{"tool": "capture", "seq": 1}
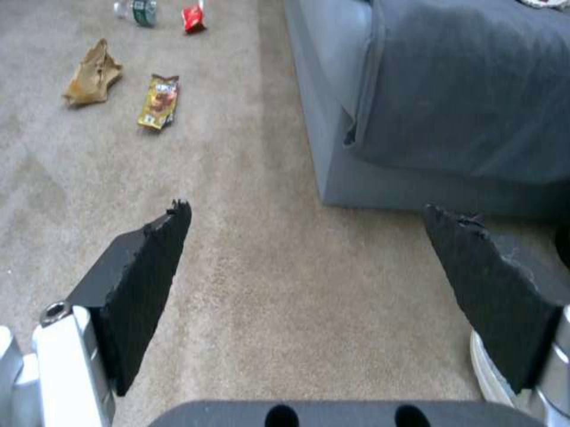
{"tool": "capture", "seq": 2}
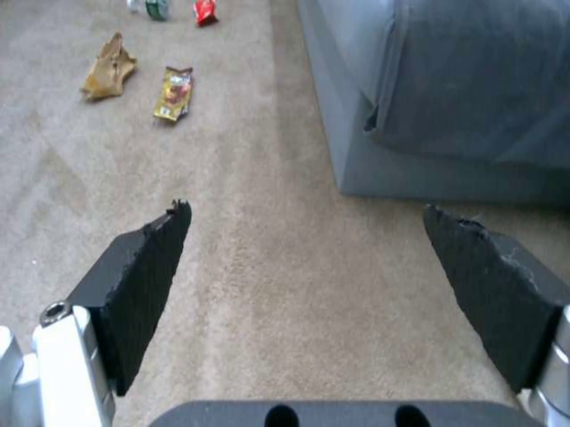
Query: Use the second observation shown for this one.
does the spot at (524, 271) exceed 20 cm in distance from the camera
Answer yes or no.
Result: no
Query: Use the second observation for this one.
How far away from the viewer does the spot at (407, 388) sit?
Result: approx. 39.2 cm
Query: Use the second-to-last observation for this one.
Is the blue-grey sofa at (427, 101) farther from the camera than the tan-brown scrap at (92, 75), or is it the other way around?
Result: the tan-brown scrap
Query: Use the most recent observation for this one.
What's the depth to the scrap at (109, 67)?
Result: approx. 75.1 cm
